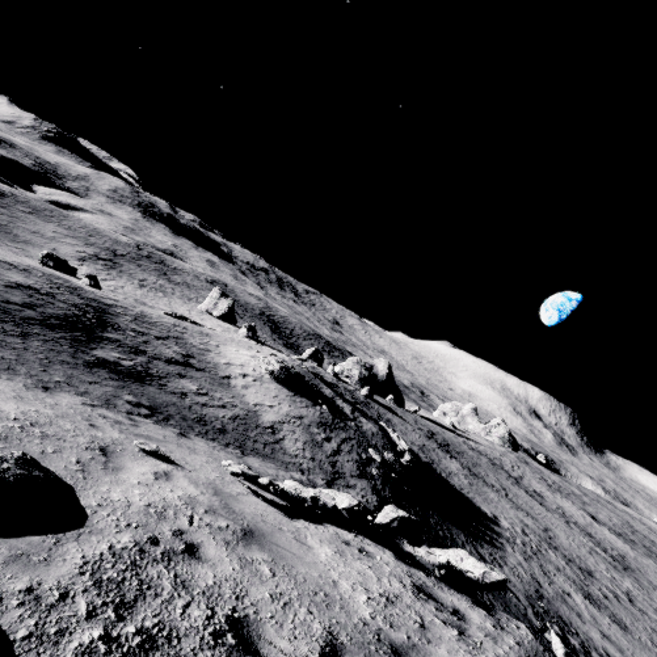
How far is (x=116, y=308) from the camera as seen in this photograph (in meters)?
24.0

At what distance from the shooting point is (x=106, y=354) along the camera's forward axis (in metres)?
15.6

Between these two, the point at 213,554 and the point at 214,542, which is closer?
the point at 213,554

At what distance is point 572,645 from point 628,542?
2220 inches

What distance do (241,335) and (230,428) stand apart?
3907 cm

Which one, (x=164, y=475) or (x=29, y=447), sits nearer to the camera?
(x=29, y=447)

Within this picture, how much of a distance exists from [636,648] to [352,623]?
3076 cm

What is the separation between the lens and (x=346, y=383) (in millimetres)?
54884

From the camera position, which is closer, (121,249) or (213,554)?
(213,554)

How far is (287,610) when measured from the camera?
460 centimetres

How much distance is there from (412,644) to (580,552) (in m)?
45.2

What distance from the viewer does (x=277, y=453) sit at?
18.1 metres

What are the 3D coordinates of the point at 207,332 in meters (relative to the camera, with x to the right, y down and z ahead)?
(-10.57, 0.48, 35.87)

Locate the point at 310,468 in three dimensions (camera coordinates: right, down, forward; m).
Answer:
(-0.89, 6.61, 19.10)

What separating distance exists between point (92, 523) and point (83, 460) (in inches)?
70.5

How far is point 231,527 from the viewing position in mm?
6112

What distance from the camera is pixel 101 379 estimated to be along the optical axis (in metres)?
12.7

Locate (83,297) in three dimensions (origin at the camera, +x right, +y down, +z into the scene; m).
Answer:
(-13.34, -1.64, 21.98)

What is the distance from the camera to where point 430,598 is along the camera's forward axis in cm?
666

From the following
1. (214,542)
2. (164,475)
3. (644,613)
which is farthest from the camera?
(644,613)

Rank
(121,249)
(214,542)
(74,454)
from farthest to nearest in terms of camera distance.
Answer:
(121,249) > (74,454) > (214,542)

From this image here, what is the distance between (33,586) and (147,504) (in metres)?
2.45

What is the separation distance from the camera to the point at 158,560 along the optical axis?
14.4 ft
